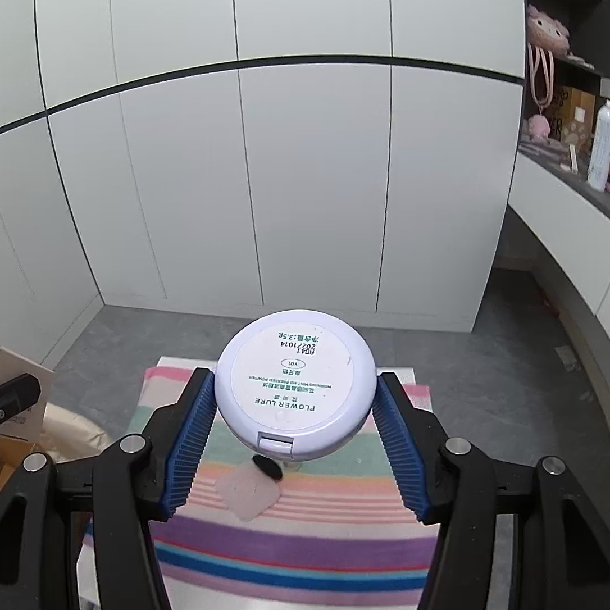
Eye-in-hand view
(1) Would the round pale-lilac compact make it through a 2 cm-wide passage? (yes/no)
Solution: no
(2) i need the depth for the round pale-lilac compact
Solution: 10.7 cm
